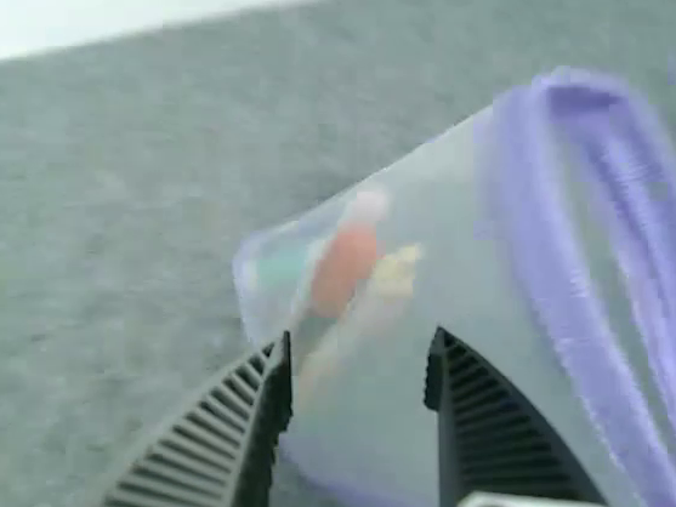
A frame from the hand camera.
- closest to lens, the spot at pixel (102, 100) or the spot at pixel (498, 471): the spot at pixel (498, 471)
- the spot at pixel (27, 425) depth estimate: 27.1 centimetres
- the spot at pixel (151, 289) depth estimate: 31.5 centimetres
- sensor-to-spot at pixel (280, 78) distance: 41.2 centimetres
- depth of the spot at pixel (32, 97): 37.5 centimetres
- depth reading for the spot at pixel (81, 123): 36.9 centimetres
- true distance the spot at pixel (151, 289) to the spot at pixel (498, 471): 26.8 centimetres
